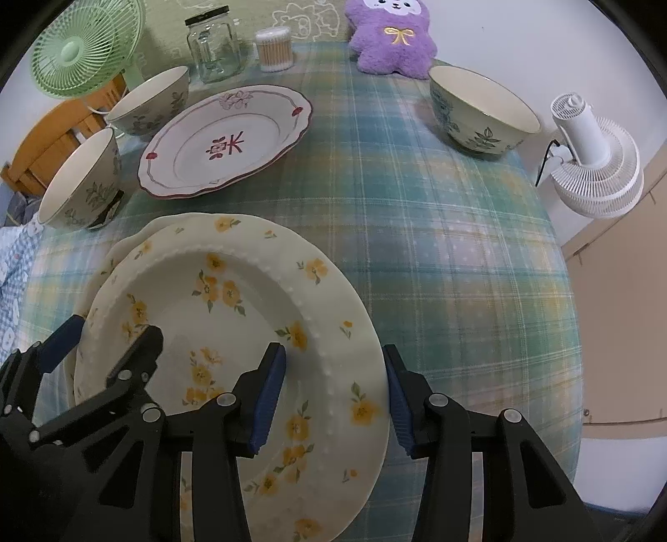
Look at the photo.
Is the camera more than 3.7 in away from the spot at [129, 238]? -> yep
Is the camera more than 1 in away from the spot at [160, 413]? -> yep
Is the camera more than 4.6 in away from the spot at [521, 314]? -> yep
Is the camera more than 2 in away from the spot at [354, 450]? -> yep
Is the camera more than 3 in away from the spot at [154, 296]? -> yep
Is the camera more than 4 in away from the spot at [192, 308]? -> yep
